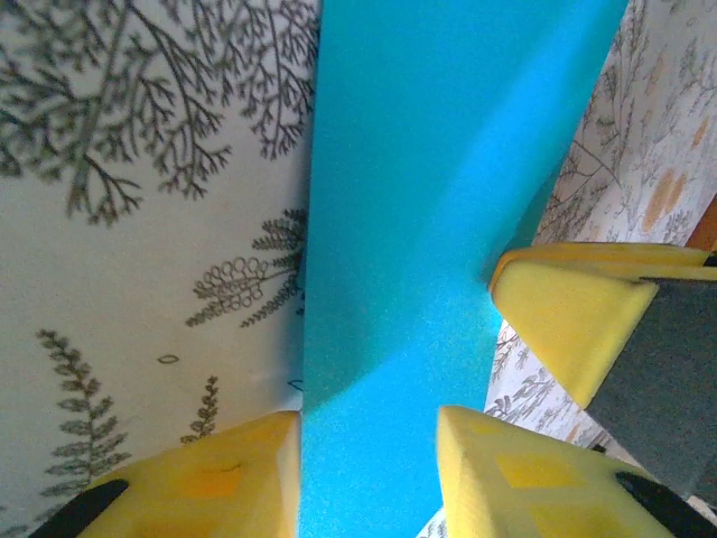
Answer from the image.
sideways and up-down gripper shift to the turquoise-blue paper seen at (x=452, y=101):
0.7 inches to the right, 2.5 inches up
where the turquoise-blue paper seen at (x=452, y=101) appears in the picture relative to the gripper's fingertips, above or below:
above
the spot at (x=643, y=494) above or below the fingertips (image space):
below
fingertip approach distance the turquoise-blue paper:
1.2 inches
